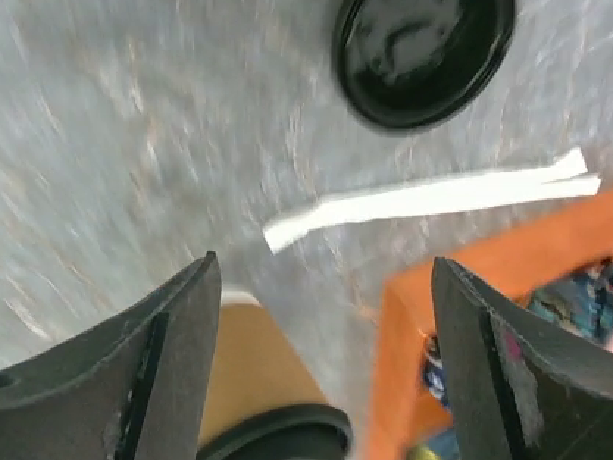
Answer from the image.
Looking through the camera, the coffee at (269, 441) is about 10.0 inches away.
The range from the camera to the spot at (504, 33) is 9.9 inches.
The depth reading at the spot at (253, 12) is 8.7 inches.
